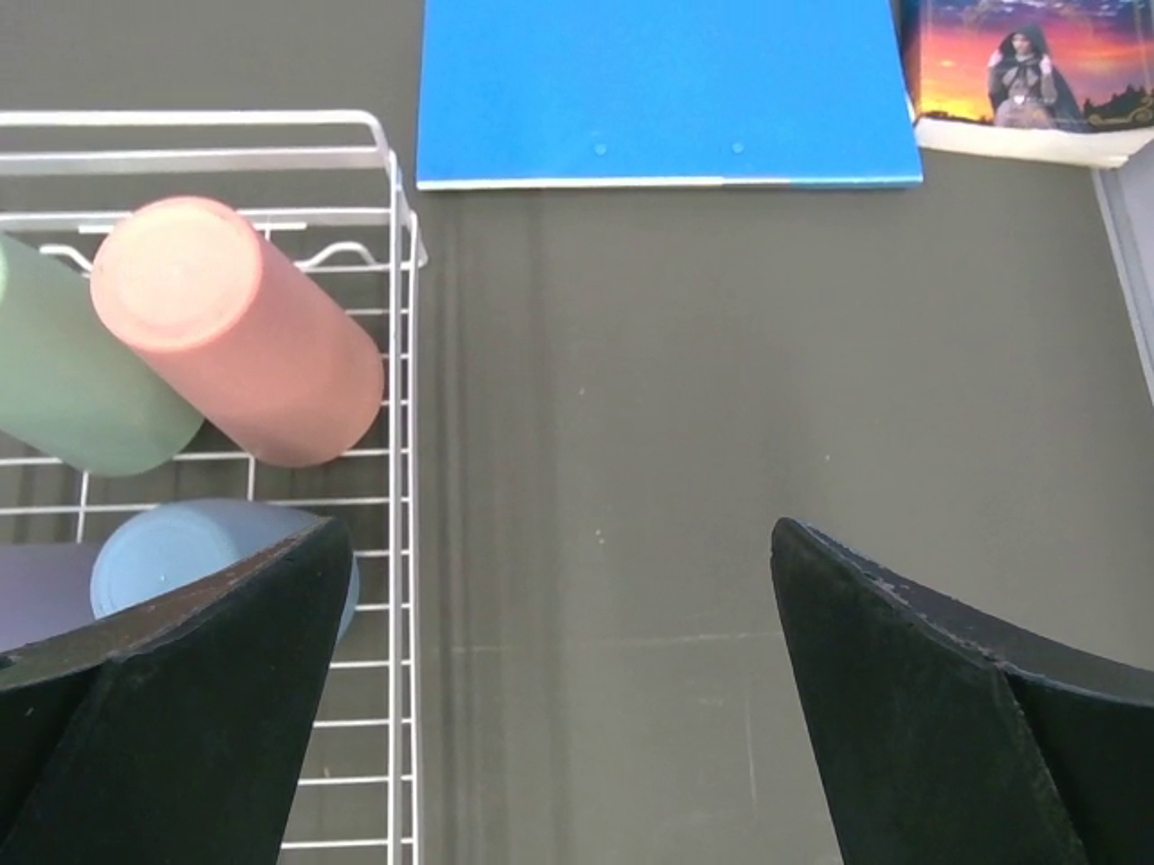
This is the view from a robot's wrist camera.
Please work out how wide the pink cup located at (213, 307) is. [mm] 66 millimetres.
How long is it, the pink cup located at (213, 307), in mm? 140 millimetres.
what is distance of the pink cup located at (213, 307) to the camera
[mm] 242 millimetres.
